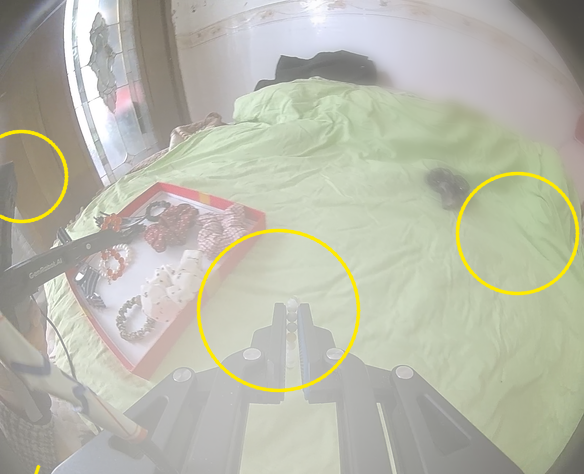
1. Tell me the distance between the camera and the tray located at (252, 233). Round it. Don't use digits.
Thirty centimetres.
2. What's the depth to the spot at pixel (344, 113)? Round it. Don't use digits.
Forty-seven centimetres.
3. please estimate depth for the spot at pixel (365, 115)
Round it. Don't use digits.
Forty-five centimetres.
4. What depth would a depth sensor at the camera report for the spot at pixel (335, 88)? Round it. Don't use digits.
Fifty centimetres.
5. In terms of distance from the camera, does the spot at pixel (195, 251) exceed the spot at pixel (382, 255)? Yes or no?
No.
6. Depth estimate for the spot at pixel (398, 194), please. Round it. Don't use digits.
Thirty-eight centimetres.
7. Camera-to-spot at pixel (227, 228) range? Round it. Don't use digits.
Twenty-nine centimetres.
